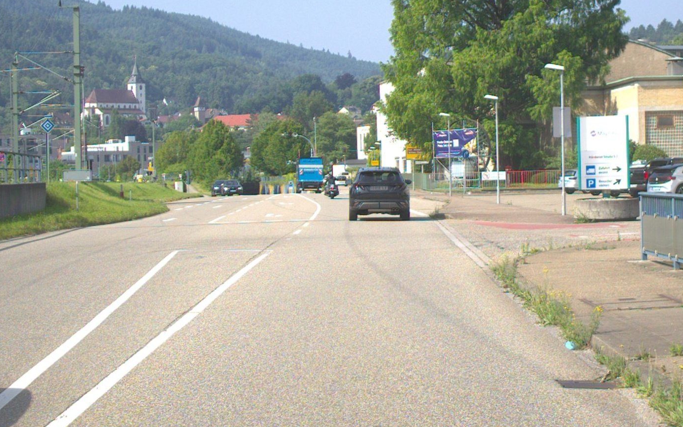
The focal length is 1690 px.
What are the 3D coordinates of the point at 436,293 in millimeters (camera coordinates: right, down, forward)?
(1241, 1030, 22109)

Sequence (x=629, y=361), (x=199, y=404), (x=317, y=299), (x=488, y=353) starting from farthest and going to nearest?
(x=317, y=299), (x=488, y=353), (x=629, y=361), (x=199, y=404)

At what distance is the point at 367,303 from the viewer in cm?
2046

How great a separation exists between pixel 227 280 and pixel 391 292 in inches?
121

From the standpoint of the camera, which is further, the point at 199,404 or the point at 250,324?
the point at 250,324

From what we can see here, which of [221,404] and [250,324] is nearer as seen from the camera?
[221,404]

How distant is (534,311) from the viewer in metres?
19.3

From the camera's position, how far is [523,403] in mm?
11660

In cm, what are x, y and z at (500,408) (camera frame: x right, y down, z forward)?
(107, 130, 1135)

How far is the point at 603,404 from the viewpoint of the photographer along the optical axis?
11.5m

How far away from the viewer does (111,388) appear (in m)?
12.3

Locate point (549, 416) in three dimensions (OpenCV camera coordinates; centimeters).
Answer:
(135, 131, 1101)

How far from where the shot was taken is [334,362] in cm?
1410

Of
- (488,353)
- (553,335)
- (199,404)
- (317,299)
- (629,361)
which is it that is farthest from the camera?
(317,299)

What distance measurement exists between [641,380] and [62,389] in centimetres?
417

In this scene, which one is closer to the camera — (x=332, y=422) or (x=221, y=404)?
(x=332, y=422)

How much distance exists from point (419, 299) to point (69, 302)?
168 inches

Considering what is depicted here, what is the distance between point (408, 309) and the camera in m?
19.6

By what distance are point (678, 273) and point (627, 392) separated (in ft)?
36.5

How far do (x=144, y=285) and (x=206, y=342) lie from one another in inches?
307

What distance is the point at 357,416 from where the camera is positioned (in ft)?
35.9

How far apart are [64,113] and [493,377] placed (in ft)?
219

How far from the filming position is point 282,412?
36.8 feet
